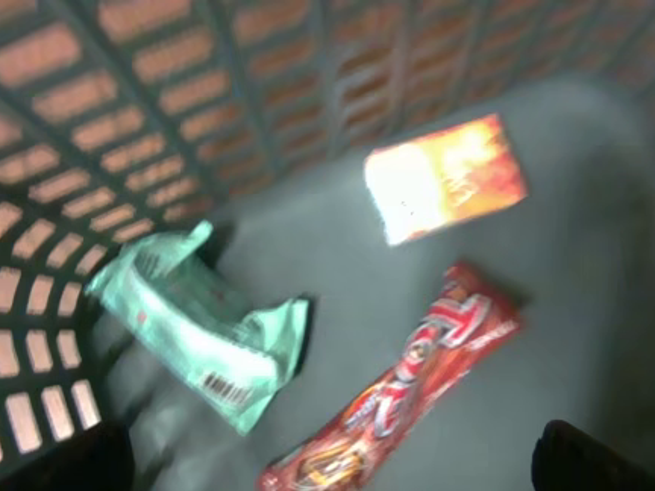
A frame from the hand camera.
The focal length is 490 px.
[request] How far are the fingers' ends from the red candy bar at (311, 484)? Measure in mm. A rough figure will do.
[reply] Estimated at 179 mm.
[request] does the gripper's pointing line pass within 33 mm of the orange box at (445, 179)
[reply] No
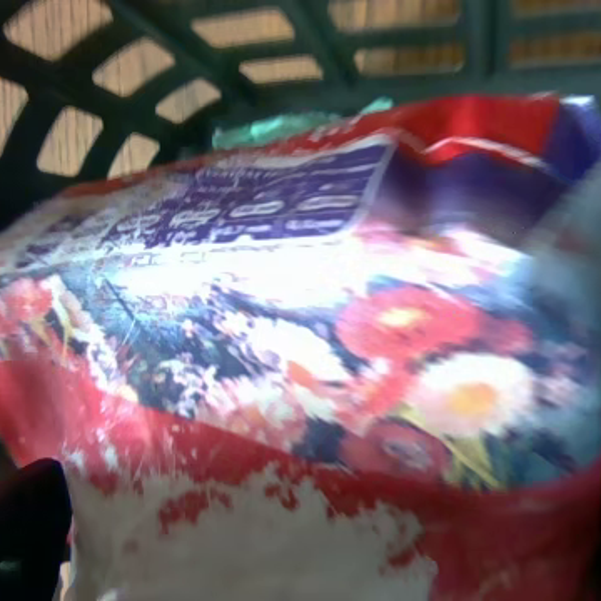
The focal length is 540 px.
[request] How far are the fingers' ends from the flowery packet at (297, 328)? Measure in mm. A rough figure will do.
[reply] Estimated at 40 mm.
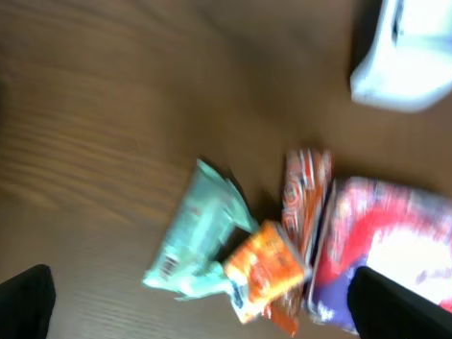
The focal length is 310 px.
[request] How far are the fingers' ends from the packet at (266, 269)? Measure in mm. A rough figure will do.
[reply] Estimated at 173 mm.
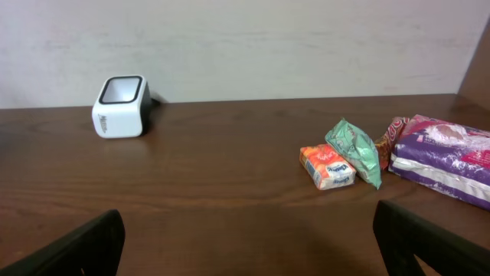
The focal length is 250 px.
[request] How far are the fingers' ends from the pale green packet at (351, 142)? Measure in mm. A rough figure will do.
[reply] Estimated at 313 mm.
